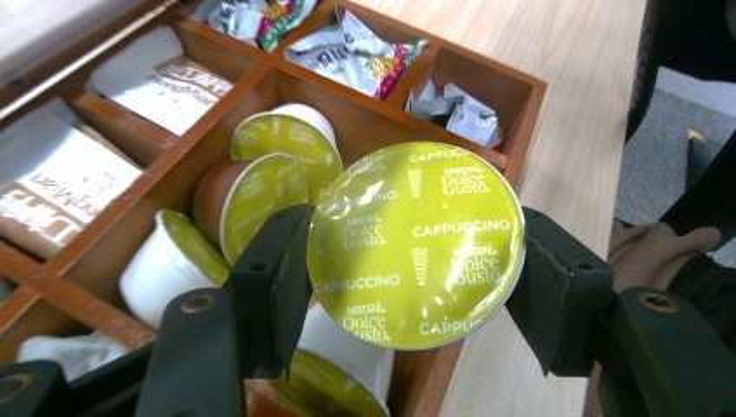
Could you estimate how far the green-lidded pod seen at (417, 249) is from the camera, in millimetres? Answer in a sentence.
The green-lidded pod seen at (417, 249) appears at a camera distance of 79mm.

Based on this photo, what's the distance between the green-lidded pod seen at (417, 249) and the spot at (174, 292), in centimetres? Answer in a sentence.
The direct distance between the green-lidded pod seen at (417, 249) and the spot at (174, 292) works out to 9.4cm.

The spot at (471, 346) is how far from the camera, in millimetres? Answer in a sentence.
From where the picture was taken, the spot at (471, 346) is about 175mm away.

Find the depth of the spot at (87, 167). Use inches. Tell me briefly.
Measured from the camera, the spot at (87, 167) is 6.1in away.

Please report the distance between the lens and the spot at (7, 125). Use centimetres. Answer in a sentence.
The z-distance from the camera to the spot at (7, 125) is 14.6cm.

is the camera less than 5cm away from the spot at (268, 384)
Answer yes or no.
No.

